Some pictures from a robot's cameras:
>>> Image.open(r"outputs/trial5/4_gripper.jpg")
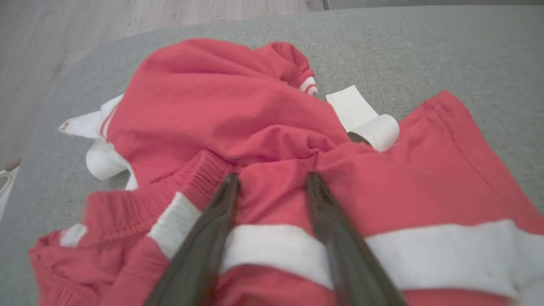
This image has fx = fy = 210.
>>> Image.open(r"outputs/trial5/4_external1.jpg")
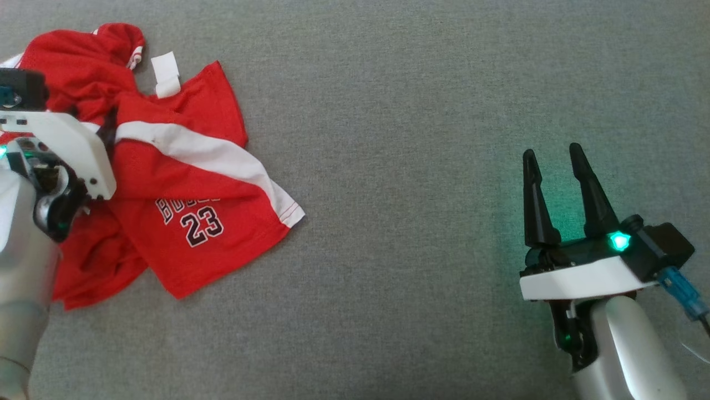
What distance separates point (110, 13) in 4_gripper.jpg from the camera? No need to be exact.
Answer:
About 0.75 m.
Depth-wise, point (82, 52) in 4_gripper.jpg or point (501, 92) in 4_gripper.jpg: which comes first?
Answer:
Point (501, 92) in 4_gripper.jpg.
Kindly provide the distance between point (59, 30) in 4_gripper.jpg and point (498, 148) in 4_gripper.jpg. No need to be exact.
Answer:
About 1.25 m.
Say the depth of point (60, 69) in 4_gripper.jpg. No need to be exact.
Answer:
About 0.67 m.
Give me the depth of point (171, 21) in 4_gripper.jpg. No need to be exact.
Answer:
About 0.72 m.
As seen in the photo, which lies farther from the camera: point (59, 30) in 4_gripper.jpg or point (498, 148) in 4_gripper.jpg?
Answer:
Point (59, 30) in 4_gripper.jpg.
